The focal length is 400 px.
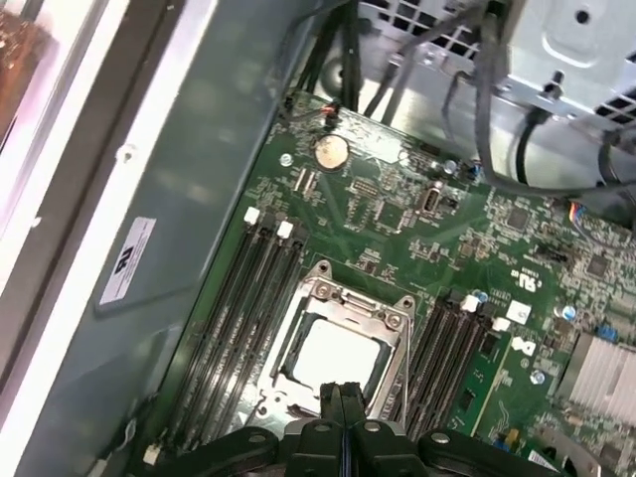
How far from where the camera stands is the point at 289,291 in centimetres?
23.8

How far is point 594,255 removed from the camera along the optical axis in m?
0.24

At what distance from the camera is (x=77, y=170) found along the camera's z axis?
0.09 m

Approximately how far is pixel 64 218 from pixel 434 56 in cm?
24.3

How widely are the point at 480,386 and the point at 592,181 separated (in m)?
0.16

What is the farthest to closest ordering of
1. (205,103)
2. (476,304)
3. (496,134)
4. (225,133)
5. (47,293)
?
(496,134) → (476,304) → (225,133) → (205,103) → (47,293)

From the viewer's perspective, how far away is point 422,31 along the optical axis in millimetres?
242

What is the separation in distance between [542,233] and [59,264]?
25.2 cm

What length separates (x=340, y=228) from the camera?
24.1 centimetres

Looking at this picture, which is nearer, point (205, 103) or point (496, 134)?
point (205, 103)

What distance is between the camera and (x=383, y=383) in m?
0.24

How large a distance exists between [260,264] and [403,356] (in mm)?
102

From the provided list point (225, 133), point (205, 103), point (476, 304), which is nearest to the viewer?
point (205, 103)

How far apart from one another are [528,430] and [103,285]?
0.828ft

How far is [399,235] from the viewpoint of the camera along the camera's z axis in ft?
0.79

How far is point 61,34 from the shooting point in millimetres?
257

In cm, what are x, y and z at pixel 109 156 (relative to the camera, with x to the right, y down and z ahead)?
(-4.7, -2.0, 8.9)

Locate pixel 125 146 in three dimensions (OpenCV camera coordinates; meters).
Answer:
(-0.044, -0.022, 0.090)

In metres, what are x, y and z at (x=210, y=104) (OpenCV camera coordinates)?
(-0.039, -0.050, 0.143)

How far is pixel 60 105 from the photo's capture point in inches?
10.18

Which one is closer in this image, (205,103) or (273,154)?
(205,103)

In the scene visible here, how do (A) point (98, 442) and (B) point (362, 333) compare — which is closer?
(A) point (98, 442)

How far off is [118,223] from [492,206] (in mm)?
218
